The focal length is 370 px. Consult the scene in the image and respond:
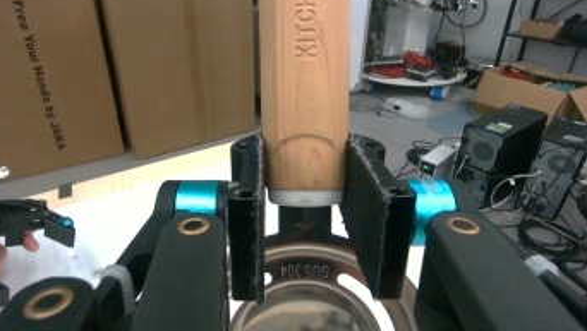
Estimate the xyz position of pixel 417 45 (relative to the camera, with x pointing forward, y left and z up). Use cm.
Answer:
(286.9, -93.8, 91.4)

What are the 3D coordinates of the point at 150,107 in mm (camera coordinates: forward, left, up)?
(1890, 750, 305)

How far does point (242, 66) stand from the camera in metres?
2.085

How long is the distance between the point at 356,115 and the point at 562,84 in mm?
1163

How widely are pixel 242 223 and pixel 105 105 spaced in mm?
2048

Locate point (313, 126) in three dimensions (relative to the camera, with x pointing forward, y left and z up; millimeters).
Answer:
(101, -5, 11)

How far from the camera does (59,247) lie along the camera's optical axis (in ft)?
1.611

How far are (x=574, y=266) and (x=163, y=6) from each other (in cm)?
195.6

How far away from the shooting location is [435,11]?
9.532ft

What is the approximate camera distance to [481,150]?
1559 millimetres

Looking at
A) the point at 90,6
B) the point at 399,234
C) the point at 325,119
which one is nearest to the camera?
the point at 399,234

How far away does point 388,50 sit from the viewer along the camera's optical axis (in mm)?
2947

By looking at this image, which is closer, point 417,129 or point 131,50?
point 131,50

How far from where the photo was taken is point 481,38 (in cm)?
297.3

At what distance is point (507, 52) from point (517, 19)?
23.8 centimetres

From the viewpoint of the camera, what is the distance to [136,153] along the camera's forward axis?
1.969 metres

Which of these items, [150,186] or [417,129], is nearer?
[150,186]

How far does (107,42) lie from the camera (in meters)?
1.742

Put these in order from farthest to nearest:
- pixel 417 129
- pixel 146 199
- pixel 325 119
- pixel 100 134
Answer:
pixel 417 129 → pixel 100 134 → pixel 146 199 → pixel 325 119

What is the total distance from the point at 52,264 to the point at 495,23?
324.8cm

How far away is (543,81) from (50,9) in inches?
106.28

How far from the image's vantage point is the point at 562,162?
4.864 feet

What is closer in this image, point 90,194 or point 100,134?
point 90,194
